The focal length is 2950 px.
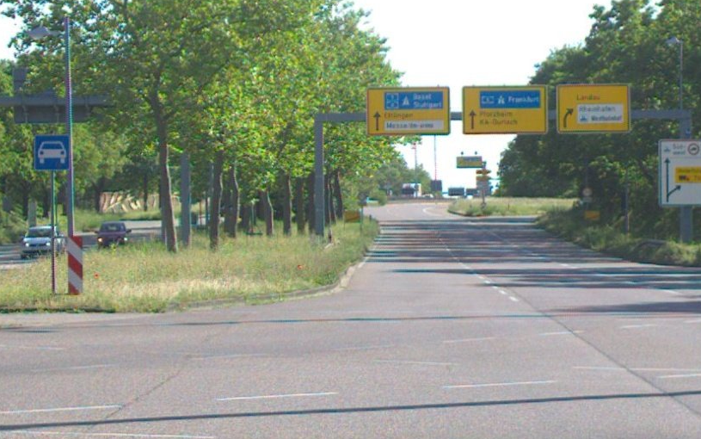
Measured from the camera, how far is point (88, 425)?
22160 mm

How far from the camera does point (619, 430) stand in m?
21.7

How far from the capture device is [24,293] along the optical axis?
4965 cm

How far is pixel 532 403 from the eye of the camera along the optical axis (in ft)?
82.3

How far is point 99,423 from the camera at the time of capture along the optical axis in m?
22.3
